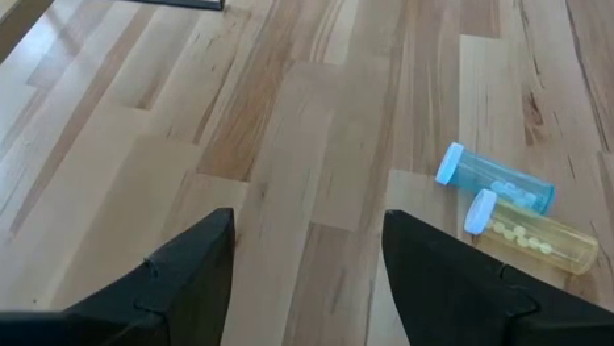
**Is it the case that the yellow bottle at (531, 232) lies farther from the camera than the wood-plank tabletop at (590, 87)?
A) No
B) Yes**
A

**Is the point at (134, 169) nearer to the point the photo was taken from than the point at (387, 11)?
A) Yes
B) No**
A

**What's the length of the vector from the yellow bottle at (531, 232) to the point at (338, 112)?
A) 0.142 meters
B) 0.280 meters**
A

**depth of the teal-blue bottle at (496, 183)
A) 0.112 meters
B) 0.260 meters
C) 0.171 meters
D) 0.397 meters**
B

**Tell me by how much the point at (442, 96) is farther from the camera than the point at (254, 205).
A) 0.482 meters
B) 0.049 meters
C) 0.105 meters
D) 0.225 meters**
B

**How far off is the point at (455, 145) from whoever took this picture?
A) 0.268 meters
B) 0.128 meters
C) 0.185 meters**
A

**Estimate depth: the point at (300, 115).
A) 0.473 meters
B) 0.306 meters**
B

